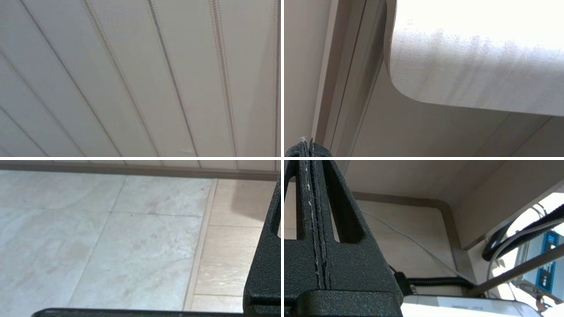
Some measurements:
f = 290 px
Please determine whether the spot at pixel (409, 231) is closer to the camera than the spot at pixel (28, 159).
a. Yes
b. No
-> a. Yes
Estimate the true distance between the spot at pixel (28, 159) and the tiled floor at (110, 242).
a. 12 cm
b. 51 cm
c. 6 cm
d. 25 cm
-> b. 51 cm
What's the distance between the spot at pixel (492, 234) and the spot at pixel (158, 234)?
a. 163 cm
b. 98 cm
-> b. 98 cm
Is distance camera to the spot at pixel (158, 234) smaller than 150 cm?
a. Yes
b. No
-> a. Yes
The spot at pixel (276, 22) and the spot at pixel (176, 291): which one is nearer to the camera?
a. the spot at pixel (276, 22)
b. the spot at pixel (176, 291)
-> a. the spot at pixel (276, 22)
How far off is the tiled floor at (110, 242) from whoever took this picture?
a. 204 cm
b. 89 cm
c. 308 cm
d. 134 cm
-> b. 89 cm
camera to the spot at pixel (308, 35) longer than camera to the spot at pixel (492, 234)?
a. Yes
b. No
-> b. No
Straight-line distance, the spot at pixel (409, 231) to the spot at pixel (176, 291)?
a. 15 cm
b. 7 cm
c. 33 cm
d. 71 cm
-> d. 71 cm
